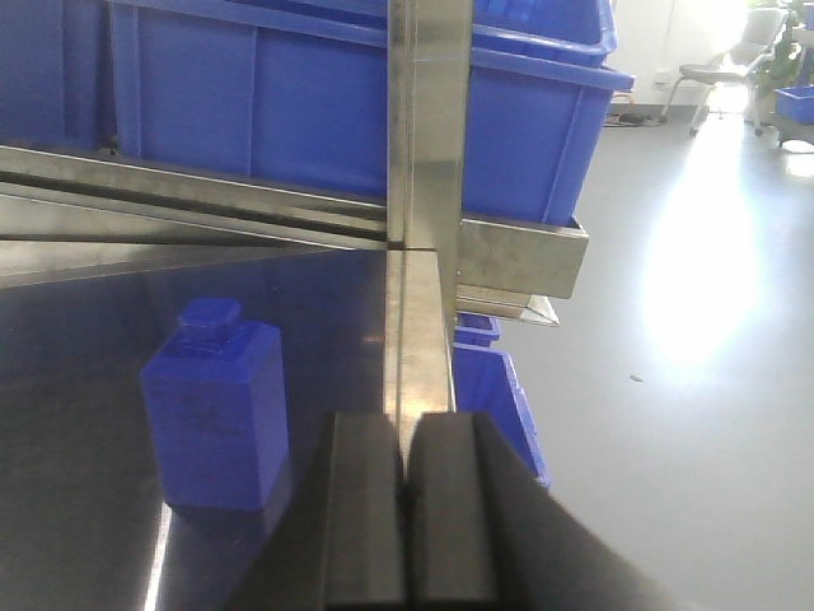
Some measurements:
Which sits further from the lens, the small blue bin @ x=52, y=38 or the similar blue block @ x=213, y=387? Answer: small blue bin
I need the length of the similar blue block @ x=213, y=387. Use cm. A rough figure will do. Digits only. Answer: 9
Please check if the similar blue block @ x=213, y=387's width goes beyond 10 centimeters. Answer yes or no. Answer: no
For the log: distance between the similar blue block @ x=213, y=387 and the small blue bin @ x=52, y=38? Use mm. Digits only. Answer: 502
